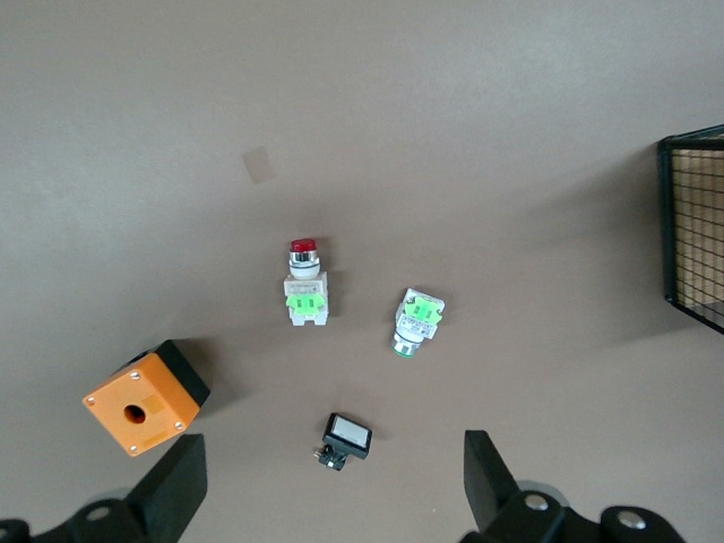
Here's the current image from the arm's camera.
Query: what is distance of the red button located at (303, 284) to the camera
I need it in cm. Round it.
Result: 41 cm.
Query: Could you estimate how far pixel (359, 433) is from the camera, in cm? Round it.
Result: 47 cm.
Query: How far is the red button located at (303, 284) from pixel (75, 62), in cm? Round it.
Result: 28 cm.
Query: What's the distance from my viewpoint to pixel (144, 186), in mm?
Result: 412 mm.
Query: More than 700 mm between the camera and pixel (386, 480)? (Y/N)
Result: N.
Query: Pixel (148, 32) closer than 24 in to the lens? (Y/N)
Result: Y.
